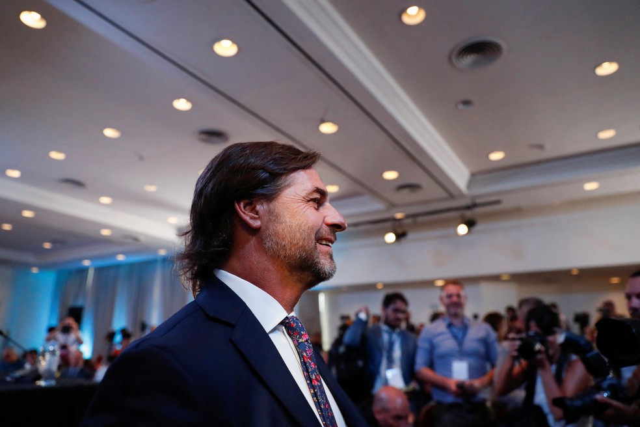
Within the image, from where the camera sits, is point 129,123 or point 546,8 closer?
point 546,8

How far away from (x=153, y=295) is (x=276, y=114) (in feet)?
28.0

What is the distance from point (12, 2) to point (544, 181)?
5648 mm

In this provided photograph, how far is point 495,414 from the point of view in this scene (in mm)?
2820

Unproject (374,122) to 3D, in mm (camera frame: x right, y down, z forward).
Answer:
(497, -831, 3963)

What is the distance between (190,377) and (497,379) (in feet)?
8.97

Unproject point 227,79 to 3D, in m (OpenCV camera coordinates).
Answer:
(-0.71, -1.03, 3.33)

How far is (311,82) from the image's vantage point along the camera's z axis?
132 inches

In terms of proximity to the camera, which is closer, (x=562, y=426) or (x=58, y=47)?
(x=562, y=426)

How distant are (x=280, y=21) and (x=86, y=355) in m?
12.0

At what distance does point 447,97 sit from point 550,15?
1.13m

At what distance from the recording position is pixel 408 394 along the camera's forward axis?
12.6ft

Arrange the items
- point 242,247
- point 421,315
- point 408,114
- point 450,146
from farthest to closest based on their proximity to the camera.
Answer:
point 421,315
point 450,146
point 408,114
point 242,247

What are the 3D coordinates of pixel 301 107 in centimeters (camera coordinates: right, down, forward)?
(-16, -92, 376)

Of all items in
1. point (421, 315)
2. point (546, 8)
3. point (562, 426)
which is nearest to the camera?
point (562, 426)

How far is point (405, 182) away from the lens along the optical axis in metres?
5.56

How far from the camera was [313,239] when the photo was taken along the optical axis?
1000mm

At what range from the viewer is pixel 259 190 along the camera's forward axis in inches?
40.1

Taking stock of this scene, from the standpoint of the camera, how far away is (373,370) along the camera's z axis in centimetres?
382

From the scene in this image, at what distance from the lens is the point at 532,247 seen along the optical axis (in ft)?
22.1

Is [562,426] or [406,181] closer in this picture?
[562,426]

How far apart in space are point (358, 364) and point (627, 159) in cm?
408

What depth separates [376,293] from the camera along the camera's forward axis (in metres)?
9.16
